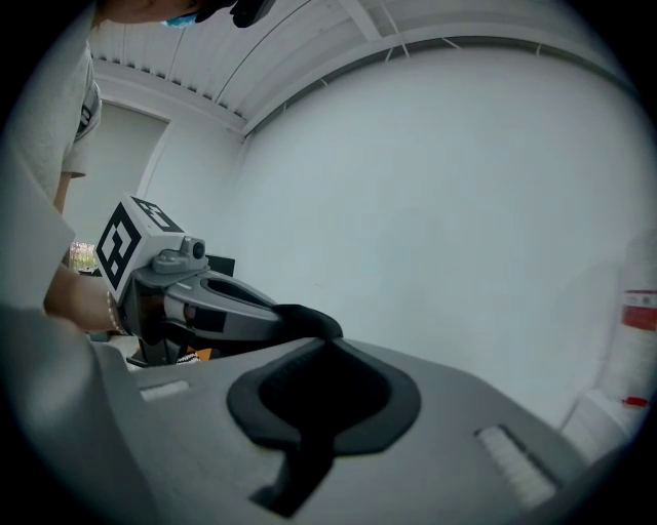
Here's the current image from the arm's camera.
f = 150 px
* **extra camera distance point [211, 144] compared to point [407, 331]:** 35.6 inches
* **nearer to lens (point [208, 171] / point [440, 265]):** Point [440, 265]
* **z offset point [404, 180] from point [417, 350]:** 4.1 inches
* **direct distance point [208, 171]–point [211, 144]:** 15.2 inches
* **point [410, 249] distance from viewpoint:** 19.9 inches
